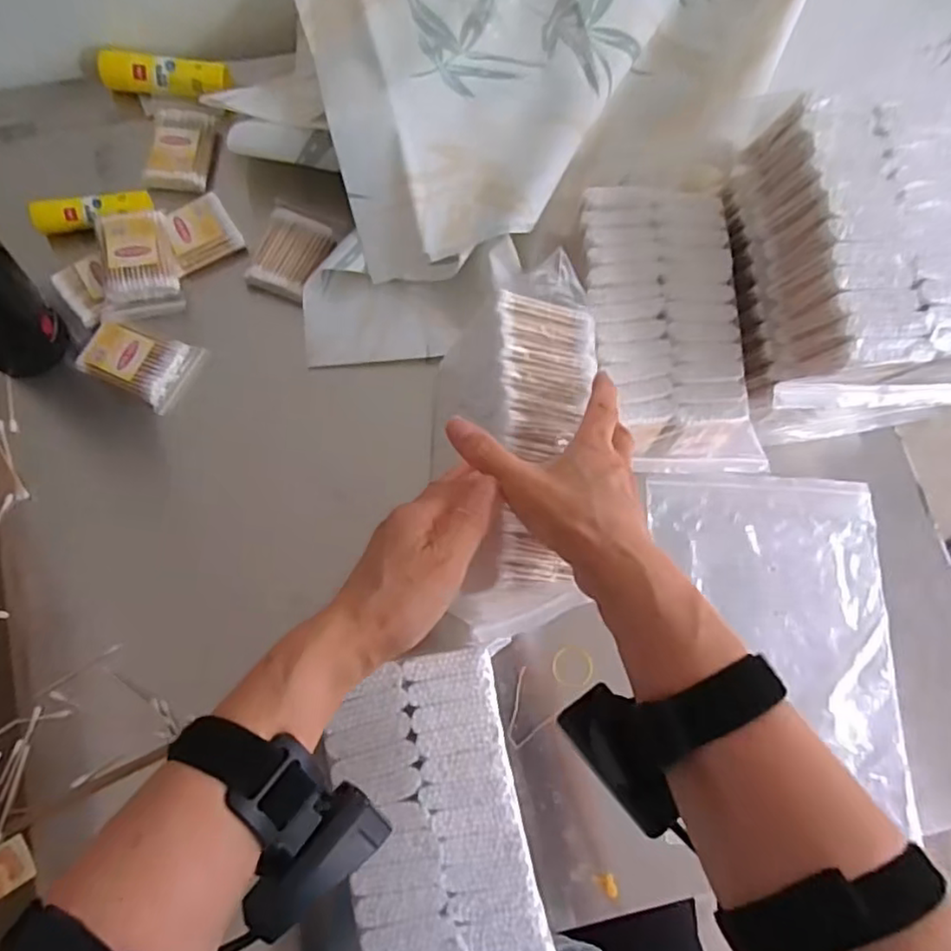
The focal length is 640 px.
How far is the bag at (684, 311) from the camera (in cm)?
52.1
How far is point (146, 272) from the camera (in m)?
0.522
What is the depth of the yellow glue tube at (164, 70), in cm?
57.5
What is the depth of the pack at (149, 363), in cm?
53.1
